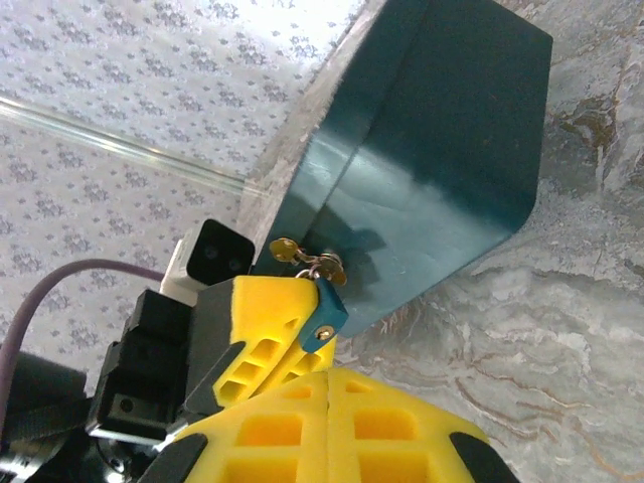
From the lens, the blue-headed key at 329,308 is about 16 centimetres away.
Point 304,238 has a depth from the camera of 18 centimetres.
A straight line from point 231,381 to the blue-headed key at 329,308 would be 5 centimetres long.
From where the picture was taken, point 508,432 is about 18 centimetres away.
